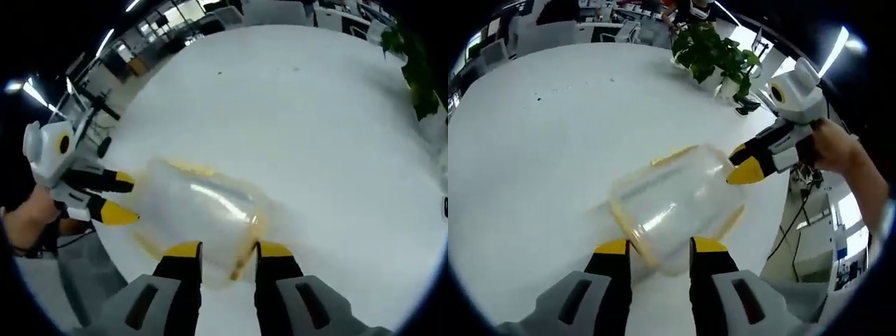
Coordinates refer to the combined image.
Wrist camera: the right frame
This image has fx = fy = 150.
Estimate the camera's range to the spot at <617, 87>.
(a) 13.2 cm
(b) 20.7 cm
(c) 32.3 cm
(c)

Tell me how far into the scene the spot at <617, 133> sits, measured from the camera.
(a) 11.4 cm
(b) 24.6 cm
(c) 5.3 cm
(d) 2.4 cm
(b)

Measured from the camera, is the spot at <715, 46> farther than the spot at <609, 252>?
(a) Yes
(b) No
(a)

i need the depth for the spot at <666, 124>
(a) 30.8 cm
(b) 18.8 cm
(a)

Camera-to-spot at <770, 82> range?
(a) 20.7 cm
(b) 9.2 cm
(c) 6.1 cm
(d) 13.8 cm
(d)

distance from camera to the spot at <582, 201>?
(a) 8.4 cm
(b) 16.7 cm
(b)

